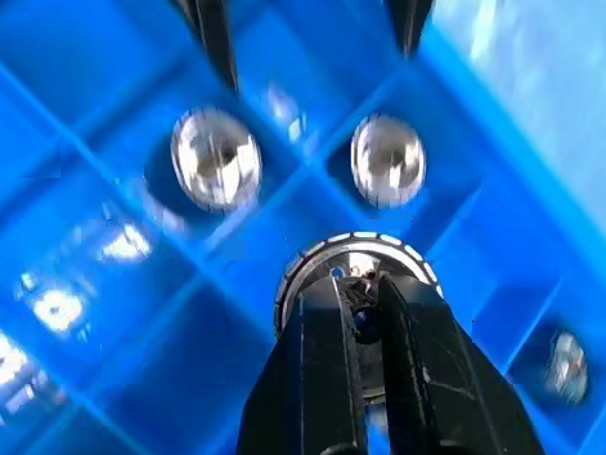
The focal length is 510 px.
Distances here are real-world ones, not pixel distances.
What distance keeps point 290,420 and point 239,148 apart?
122 mm

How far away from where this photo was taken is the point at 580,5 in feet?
0.926

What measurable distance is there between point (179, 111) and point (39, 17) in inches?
2.10

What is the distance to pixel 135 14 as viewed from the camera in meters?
0.175

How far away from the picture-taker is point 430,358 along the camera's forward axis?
0.228ft

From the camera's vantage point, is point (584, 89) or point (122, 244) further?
point (584, 89)

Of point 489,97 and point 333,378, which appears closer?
point 333,378

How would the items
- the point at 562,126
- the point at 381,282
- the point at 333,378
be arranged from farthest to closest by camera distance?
the point at 562,126 > the point at 381,282 > the point at 333,378

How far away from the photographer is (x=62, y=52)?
0.167 meters

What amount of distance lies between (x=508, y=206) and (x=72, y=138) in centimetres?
15.0

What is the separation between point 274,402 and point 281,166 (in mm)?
127

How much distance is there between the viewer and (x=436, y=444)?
0.194 feet

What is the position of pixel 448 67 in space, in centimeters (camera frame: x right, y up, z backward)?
(4.8, 5.2, -16.7)

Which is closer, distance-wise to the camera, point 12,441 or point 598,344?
point 12,441

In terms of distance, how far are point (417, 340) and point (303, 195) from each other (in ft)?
0.398

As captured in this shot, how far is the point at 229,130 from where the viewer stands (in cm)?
17.1

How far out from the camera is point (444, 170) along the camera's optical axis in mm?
190

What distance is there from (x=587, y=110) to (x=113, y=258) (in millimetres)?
254

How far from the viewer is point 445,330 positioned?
75 mm

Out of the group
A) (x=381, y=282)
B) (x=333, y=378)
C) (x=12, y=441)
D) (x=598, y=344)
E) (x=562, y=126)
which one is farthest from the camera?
(x=562, y=126)

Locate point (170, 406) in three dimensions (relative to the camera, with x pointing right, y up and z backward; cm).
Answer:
(-4.5, -6.1, -17.0)

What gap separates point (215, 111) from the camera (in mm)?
171

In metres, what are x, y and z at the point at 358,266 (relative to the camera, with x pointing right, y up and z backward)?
(0.012, -0.009, -0.110)
